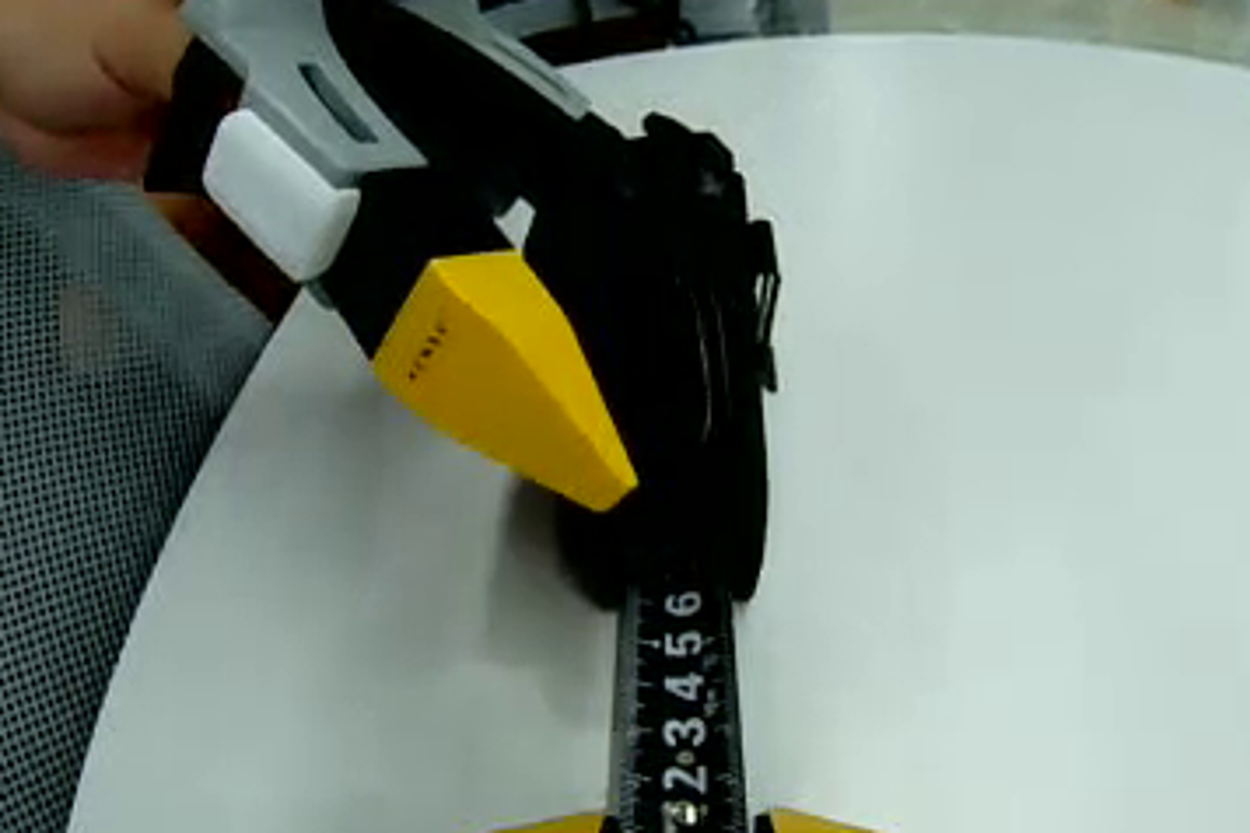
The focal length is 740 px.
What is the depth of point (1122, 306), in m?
0.204
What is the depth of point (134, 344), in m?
0.232
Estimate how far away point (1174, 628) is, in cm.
13.8
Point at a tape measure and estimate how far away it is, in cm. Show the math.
Position in the image: (681, 761)
Edge pixels: (614, 739), (740, 731)
Size in pixels = sqrt((740 - 614)^2 + (739 - 731)^2) = 126 px
Physical size: about 2.3 cm
Distance = focal length * physical size / size in pixels = 740 * 2.3 / 126 = 13.5 cm
